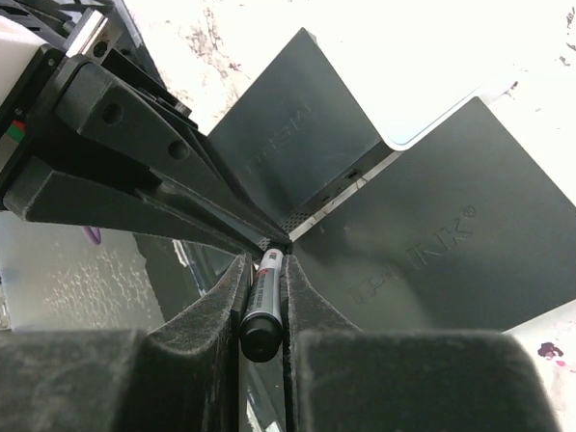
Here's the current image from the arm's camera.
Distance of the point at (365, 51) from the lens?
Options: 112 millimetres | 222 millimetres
222 millimetres
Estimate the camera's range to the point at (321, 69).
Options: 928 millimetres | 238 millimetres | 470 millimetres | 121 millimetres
238 millimetres
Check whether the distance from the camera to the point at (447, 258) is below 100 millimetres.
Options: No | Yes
No
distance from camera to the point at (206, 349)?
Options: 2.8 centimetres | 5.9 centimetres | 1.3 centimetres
5.9 centimetres
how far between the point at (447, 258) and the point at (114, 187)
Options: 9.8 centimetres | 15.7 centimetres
15.7 centimetres
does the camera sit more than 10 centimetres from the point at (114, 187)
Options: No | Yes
Yes
